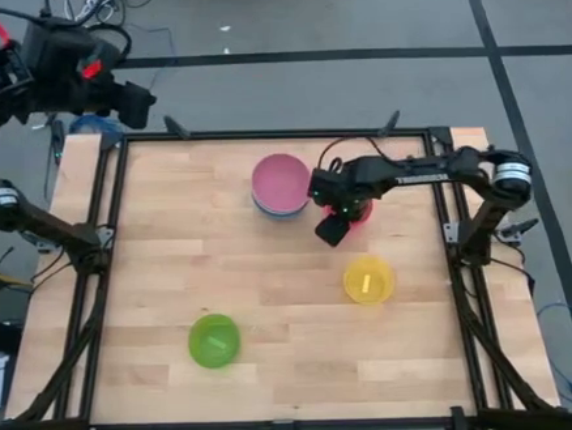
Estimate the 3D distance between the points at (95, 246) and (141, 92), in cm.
45.4
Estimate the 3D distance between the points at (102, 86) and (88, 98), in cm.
3.1
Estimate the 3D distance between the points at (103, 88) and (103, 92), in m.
0.006
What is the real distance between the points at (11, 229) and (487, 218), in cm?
87.1
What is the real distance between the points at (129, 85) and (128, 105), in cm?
3.0
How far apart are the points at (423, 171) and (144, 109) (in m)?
0.476
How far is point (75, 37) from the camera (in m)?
0.526
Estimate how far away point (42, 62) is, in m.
0.524
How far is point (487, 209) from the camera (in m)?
0.780
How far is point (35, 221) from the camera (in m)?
0.754
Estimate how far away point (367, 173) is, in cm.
78.7
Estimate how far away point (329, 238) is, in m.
0.924
